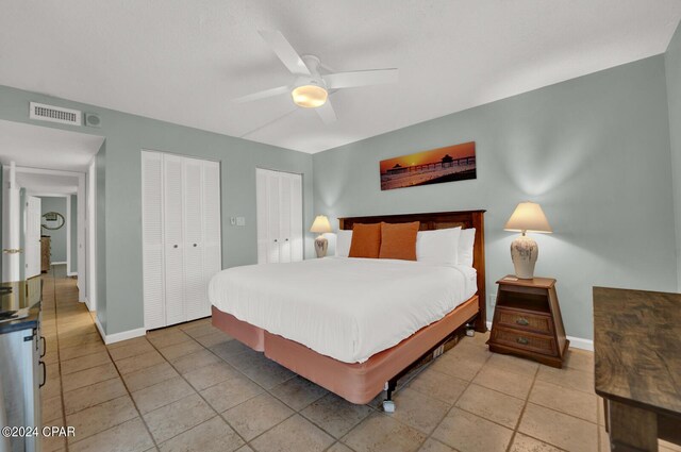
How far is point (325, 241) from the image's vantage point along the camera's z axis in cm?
471

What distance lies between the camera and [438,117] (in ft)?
11.9

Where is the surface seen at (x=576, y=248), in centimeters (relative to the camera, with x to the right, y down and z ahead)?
(221, 21, 272)

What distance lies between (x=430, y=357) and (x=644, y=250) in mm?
1992

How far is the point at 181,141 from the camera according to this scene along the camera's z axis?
3697 millimetres

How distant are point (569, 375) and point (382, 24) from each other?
2.93 metres

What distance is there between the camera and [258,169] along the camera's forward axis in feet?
14.9

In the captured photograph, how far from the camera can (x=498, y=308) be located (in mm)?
2678

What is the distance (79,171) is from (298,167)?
12.0ft

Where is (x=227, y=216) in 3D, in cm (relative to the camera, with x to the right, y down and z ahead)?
(-161, -14, 413)

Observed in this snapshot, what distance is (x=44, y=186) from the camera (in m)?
6.28

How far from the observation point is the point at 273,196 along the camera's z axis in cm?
475

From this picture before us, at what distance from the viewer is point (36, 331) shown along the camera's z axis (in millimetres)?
1284

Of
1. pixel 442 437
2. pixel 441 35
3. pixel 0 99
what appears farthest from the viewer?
pixel 0 99

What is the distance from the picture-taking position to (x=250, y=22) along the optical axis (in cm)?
191

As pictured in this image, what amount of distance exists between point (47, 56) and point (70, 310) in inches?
153

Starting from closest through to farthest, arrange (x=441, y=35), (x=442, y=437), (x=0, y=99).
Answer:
1. (x=442, y=437)
2. (x=441, y=35)
3. (x=0, y=99)

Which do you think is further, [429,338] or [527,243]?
[527,243]

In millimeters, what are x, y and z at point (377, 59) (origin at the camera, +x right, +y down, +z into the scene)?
(297, -1350, 2344)

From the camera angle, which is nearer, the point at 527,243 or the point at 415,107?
the point at 527,243

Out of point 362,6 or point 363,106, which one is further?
point 363,106

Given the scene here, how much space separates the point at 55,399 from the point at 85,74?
2.56 meters

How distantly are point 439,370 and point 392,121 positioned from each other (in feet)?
9.44
